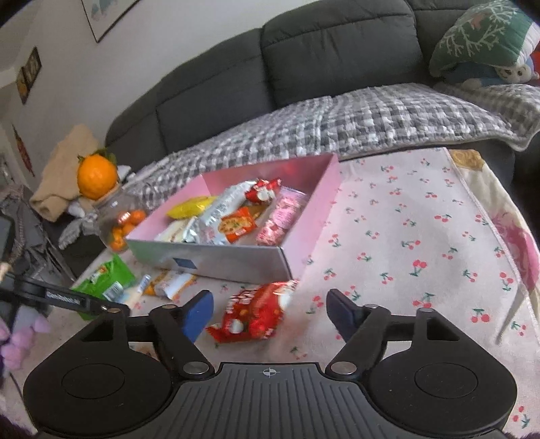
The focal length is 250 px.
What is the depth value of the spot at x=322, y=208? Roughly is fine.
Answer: It's about 27 centimeters away.
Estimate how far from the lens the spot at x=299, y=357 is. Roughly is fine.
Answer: Depth: 15 centimeters.
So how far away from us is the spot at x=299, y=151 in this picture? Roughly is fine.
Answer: The spot at x=299, y=151 sits about 39 centimeters away.
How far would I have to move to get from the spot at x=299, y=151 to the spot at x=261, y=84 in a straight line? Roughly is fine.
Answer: approx 64 centimeters
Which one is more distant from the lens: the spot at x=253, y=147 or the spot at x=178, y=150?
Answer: The spot at x=178, y=150 sits farther back.
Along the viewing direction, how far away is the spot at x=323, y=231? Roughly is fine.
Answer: It's roughly 26 centimeters from the lens.
